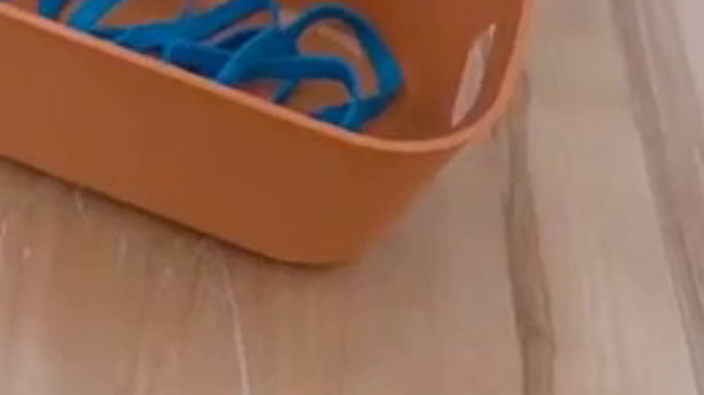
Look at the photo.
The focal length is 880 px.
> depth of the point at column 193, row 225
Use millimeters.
Roughly 209 mm.
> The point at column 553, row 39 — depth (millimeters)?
Roughly 301 mm.
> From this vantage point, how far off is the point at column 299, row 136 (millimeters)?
Roughly 177 mm.
